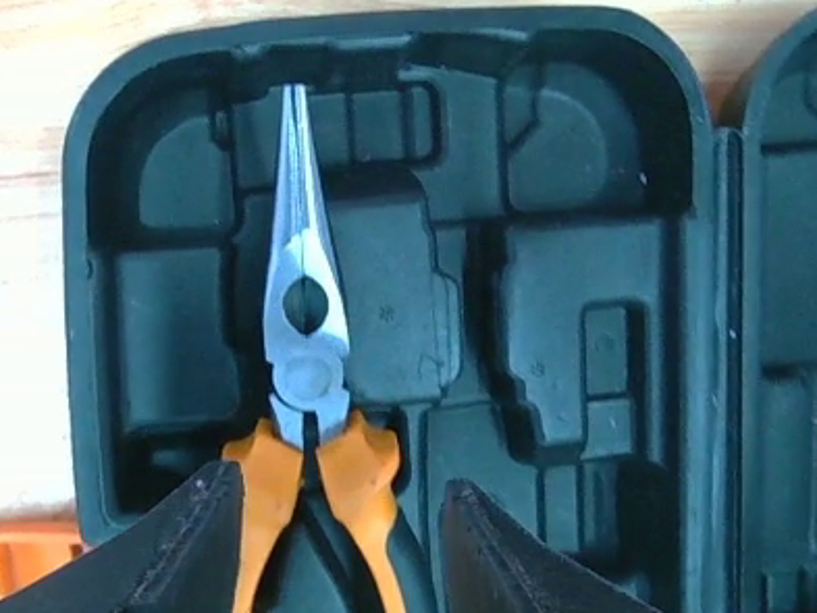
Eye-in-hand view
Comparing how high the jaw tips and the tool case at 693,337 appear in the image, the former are lower.
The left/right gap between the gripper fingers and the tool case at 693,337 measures 83 millimeters to the right.
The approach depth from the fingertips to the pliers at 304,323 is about 41 millimeters.
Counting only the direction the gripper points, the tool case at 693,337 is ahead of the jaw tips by 53 millimeters.
